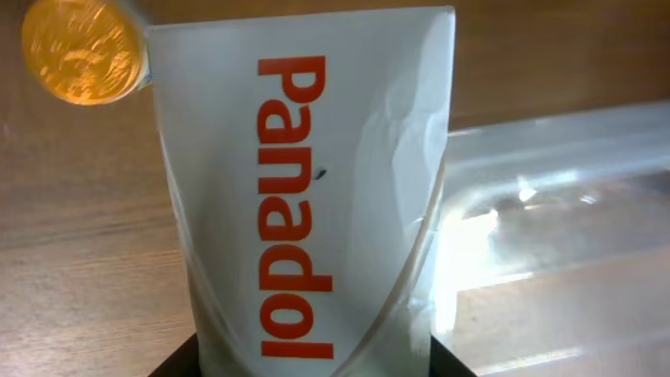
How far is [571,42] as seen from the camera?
0.794 ft

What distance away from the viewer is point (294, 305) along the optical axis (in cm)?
6.5

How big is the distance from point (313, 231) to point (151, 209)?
0.185m

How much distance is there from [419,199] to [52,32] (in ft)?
0.491

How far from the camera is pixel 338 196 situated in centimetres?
6.3

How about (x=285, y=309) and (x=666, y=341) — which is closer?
(x=285, y=309)

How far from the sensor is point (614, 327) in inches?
13.15

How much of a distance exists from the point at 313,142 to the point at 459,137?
20.0cm

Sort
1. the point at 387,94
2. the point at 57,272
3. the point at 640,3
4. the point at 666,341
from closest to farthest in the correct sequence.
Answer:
the point at 387,94 < the point at 57,272 < the point at 640,3 < the point at 666,341

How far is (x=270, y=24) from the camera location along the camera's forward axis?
2.42 inches

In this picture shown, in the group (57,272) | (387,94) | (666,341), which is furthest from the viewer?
(666,341)

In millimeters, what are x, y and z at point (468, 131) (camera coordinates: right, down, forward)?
(79, -34, 246)

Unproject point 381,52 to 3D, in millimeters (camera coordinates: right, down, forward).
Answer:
(7, -20, 62)

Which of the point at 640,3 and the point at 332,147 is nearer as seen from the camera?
the point at 332,147

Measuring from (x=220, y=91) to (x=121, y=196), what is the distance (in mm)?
182

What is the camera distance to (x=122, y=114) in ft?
0.662

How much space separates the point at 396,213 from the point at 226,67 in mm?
35

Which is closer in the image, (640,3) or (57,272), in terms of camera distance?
(57,272)

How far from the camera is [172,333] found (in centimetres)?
25.0

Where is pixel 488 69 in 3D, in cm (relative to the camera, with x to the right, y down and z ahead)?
(8.7, -6.8, 23.7)

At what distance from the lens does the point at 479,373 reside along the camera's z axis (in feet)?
1.050

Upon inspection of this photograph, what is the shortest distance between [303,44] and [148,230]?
0.645ft

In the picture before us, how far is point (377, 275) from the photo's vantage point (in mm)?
65
